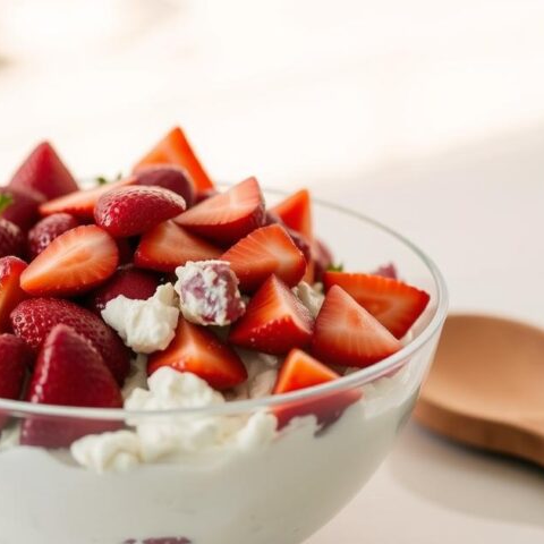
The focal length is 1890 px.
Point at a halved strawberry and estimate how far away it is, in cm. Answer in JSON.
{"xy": [382, 299], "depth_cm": 68.3}
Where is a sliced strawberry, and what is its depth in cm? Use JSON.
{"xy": [69, 388], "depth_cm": 59.9}
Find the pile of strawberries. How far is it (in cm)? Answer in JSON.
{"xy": [103, 254], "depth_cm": 65.8}
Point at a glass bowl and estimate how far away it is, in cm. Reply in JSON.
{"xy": [154, 499], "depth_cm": 59.3}
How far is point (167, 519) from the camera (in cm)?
59.9
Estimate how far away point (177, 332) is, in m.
0.636
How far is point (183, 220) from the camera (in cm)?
68.6
